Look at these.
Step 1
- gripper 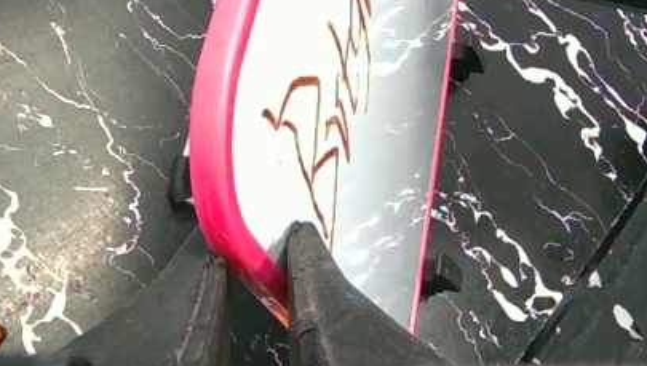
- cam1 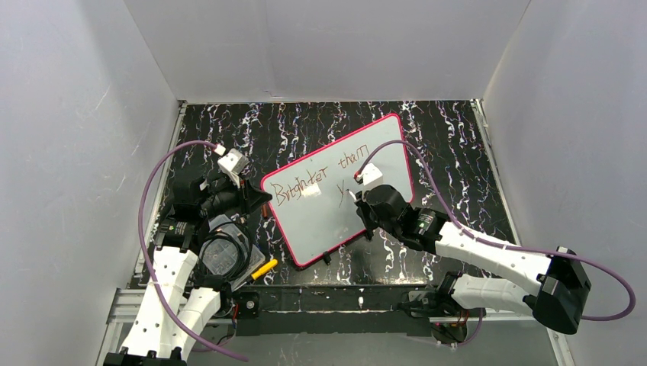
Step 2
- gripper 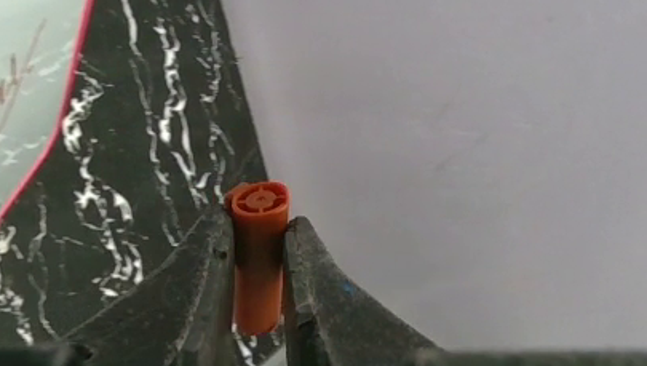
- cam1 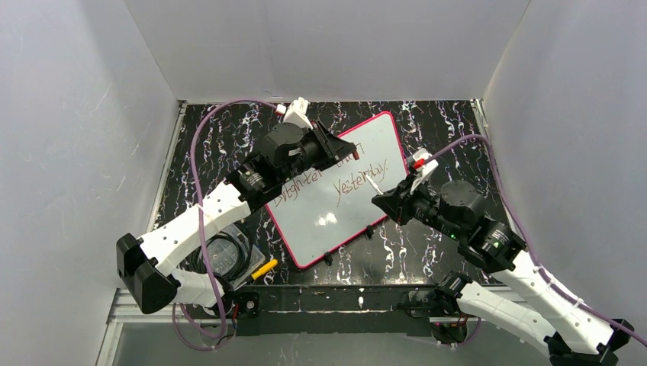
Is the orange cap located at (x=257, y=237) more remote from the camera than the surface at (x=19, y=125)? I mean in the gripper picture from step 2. nope
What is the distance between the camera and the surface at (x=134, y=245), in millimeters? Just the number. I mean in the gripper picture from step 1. 357
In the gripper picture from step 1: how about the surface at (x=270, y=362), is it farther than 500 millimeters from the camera nope
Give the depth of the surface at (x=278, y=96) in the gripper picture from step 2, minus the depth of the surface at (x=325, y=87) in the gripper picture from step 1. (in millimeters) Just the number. 591
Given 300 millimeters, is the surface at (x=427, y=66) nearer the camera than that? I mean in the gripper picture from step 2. nope
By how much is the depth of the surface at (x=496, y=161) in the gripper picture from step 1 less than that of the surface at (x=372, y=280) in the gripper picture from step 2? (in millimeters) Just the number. 296
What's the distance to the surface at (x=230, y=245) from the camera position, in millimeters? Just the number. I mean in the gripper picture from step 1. 113
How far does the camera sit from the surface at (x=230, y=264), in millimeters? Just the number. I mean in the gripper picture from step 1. 118
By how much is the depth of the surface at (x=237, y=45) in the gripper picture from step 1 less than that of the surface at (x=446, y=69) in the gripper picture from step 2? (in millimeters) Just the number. 553
